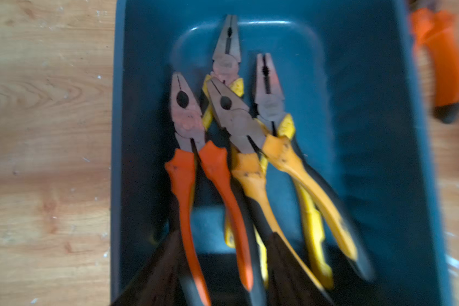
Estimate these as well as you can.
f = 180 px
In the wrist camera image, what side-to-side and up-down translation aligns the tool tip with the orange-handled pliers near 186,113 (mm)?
Translate 23 mm to the left and 43 mm up.

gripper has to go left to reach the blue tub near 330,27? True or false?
False.

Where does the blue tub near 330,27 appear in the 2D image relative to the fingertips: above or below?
The blue tub near 330,27 appears above the fingertips in the 2D image.

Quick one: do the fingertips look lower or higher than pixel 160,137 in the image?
The fingertips are lower in the image.

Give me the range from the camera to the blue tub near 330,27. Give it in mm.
Roughly 146 mm from the viewpoint.

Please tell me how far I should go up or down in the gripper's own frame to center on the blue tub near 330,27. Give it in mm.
A correction of 96 mm up.

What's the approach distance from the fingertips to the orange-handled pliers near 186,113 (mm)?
63 mm from the fingertips.

